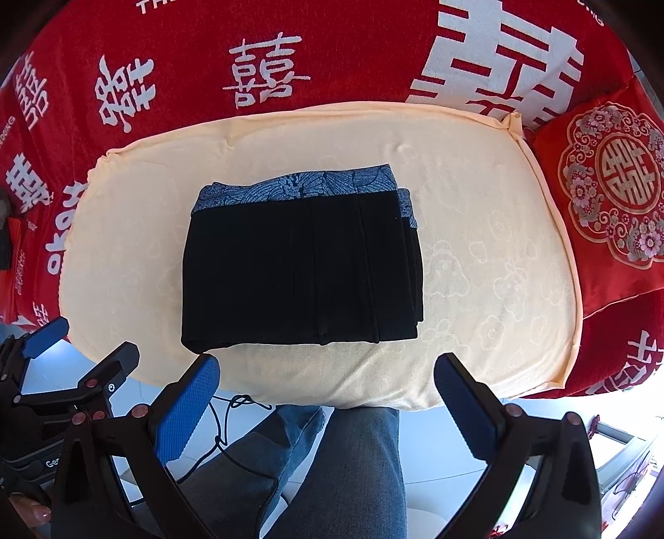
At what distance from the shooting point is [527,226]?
1.188ft

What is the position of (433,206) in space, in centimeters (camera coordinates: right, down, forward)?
(17.2, -12.5, 37.4)

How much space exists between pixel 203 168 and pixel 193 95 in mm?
167

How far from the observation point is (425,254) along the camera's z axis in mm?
360

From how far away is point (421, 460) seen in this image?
0.837m

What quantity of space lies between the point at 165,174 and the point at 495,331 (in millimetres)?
683

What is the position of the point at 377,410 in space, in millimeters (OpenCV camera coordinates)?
(85, 214, 388)

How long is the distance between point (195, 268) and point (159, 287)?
0.159 m

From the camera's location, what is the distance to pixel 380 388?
0.359 meters

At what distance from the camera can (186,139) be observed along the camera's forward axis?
0.433 meters

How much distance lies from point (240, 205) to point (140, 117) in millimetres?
419

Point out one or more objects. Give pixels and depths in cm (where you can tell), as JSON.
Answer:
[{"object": "red embroidered pillow", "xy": [605, 195]}, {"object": "cushion", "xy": [497, 256], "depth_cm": 35.6}]

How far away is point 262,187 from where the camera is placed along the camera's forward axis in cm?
30.4

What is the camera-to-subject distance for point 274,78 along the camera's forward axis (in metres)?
0.348

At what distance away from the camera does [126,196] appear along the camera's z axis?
41.9 centimetres

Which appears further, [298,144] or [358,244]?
[298,144]
